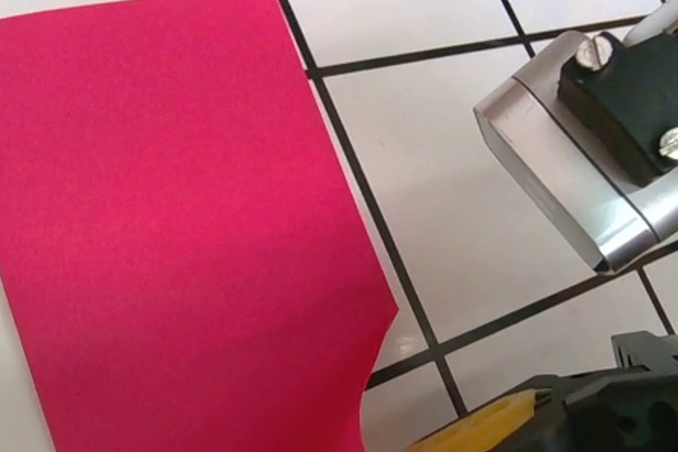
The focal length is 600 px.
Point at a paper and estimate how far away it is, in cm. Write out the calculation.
Pixel: (197, 288)
Edges: (27, 360), (372, 249)
Span in pixels = √((372 - 27)² + (360 - 249)²) = 362 px
Physical span ≈ 10.3 cm
Depth = focal length · physical span / span in pixels = 600 · 10.3 / 362 = 17.1 cm
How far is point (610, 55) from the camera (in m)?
0.093
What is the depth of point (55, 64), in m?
0.171
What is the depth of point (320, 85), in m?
0.201
